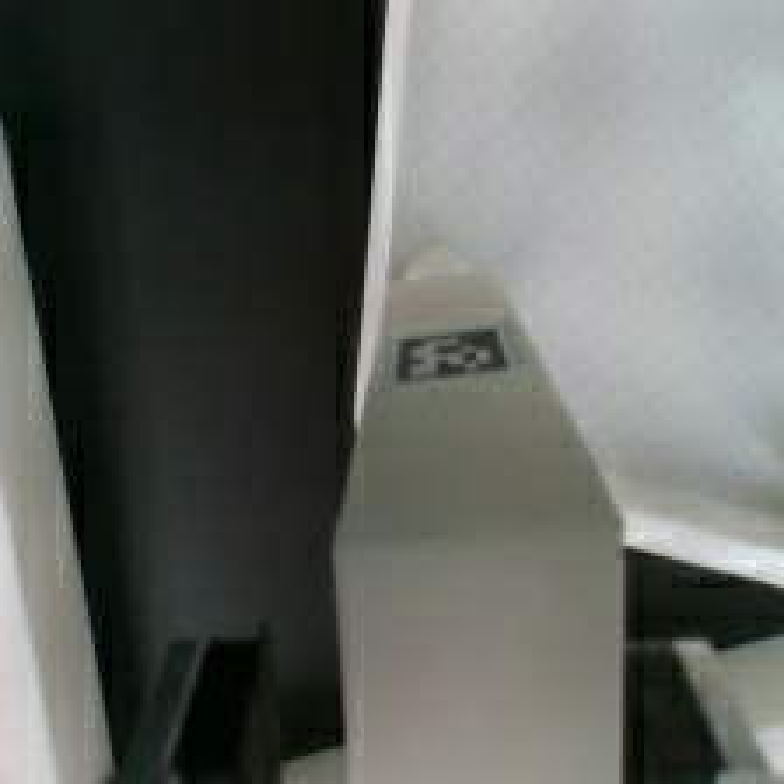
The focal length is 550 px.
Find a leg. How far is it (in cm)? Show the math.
Location: (474, 561)
Edges: (344, 516), (617, 516)
Apparent span = 617 - 344 = 273 px
Physical span ≈ 3.1 cm
Depth = focal length · physical span / apparent span = 550 · 3.1 / 273 = 6.2 cm
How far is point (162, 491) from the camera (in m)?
0.205
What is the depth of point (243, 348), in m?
0.198
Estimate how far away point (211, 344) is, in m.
0.197
